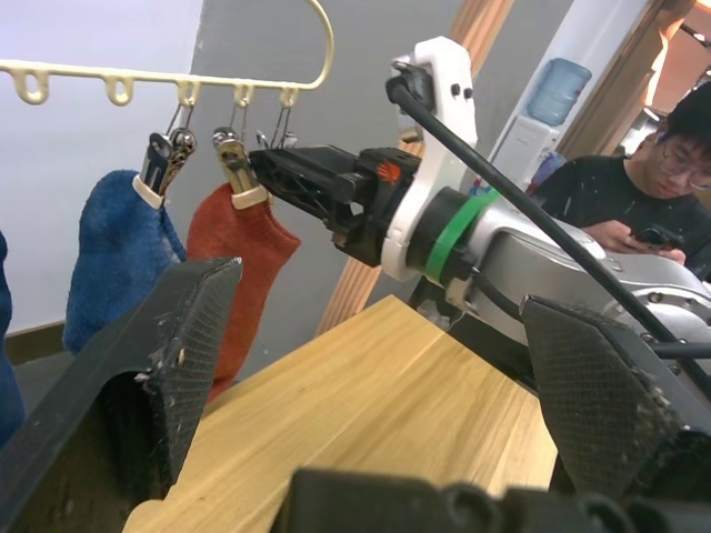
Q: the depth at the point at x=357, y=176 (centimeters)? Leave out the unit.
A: 21.1
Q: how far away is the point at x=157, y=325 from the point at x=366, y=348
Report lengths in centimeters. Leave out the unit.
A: 47.2
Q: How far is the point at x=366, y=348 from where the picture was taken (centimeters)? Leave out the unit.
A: 52.8
